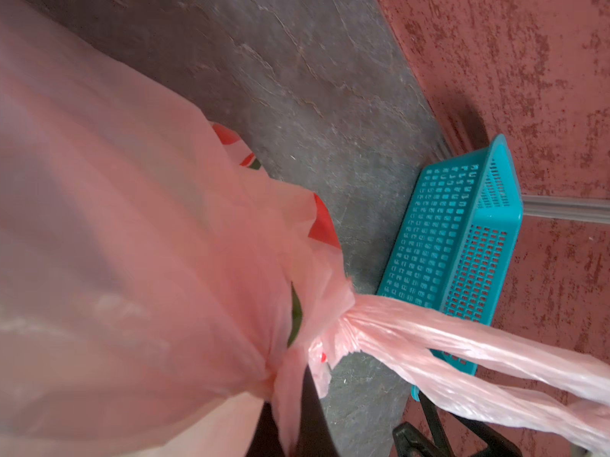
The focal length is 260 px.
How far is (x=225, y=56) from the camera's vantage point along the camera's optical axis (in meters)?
0.209

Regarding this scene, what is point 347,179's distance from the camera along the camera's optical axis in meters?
0.333

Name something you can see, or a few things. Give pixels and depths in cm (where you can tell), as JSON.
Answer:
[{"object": "teal perforated basket", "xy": [453, 245], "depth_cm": 34.8}, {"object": "knot", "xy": [339, 322]}]

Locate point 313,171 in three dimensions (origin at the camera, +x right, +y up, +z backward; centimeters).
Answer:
(0.9, 6.1, -29.3)

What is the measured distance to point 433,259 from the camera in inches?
14.30

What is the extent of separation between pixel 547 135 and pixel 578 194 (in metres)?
0.203

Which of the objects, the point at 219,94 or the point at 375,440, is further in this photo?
the point at 375,440

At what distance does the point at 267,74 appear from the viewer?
236mm

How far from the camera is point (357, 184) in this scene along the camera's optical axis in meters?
0.348

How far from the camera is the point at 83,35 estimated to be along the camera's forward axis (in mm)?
150

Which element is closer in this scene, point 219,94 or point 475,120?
point 219,94

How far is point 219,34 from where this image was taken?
0.203m

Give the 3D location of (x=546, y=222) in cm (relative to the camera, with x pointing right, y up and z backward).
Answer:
(53.0, 1.4, -59.7)

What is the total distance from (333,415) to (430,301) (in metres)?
0.226

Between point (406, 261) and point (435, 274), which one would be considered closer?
point (435, 274)

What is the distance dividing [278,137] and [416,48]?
0.904ft

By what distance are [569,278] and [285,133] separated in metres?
0.644

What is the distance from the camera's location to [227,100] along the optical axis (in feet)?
0.709
